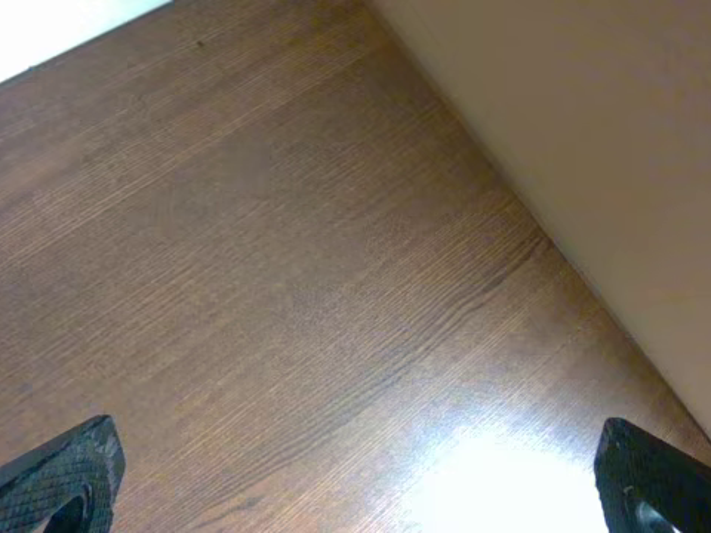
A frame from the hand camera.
Query: Depth to the spot at column 5, row 462, please. Give it in centimetres.
Result: roughly 36.6 centimetres
Query: Report the depth value at the spot at column 311, row 495. Give it in centimetres.
Result: roughly 40.1 centimetres
Query: What's the distance to the spot at column 662, row 49 from the camera position, in centimetres?
Result: roughly 29.9 centimetres
Query: Depth of the spot at column 307, row 45 from the viewer, in centimetres?
Result: roughly 49.2 centimetres
